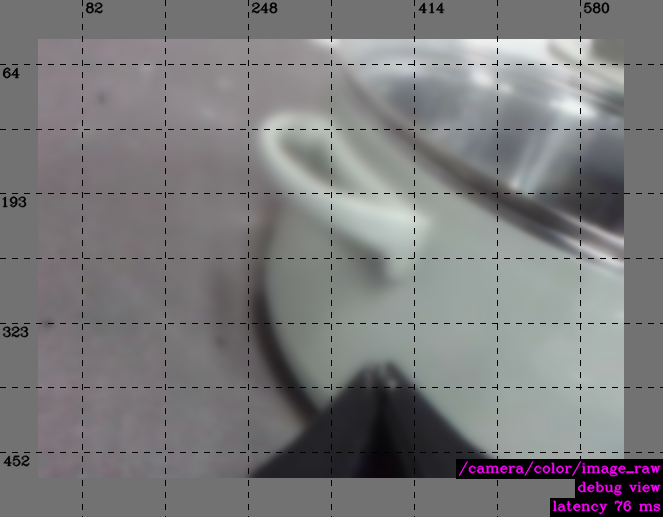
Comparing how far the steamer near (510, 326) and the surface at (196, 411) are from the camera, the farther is the surface at (196, 411).
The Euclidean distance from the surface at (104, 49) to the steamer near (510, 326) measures 48.3 centimeters.
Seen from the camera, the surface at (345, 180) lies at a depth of 22.3 centimeters.
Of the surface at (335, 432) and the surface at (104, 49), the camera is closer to the surface at (335, 432).
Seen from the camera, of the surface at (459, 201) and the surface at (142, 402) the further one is the surface at (142, 402).
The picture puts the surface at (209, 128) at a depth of 49.0 centimeters.
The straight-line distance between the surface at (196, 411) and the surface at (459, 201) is 14.9 centimeters.
